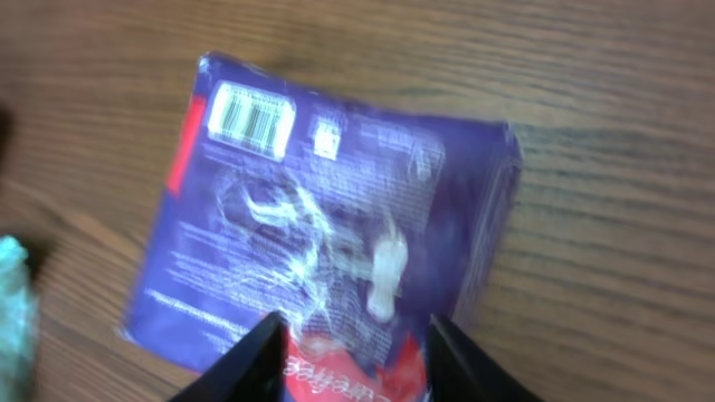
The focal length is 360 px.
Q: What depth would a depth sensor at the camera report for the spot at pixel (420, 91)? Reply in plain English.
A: I'd say 17.2 centimetres.
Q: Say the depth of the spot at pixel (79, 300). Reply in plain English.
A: Roughly 23.0 centimetres from the viewpoint.
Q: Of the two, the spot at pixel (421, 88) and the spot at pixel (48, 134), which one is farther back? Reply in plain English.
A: That's the spot at pixel (48, 134).
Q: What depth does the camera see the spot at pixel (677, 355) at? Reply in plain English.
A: I'd estimate 14.0 centimetres.
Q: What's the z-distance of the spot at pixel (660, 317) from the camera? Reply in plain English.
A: Depth: 14.2 centimetres.
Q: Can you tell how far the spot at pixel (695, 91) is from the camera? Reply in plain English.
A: Depth: 14.1 centimetres.
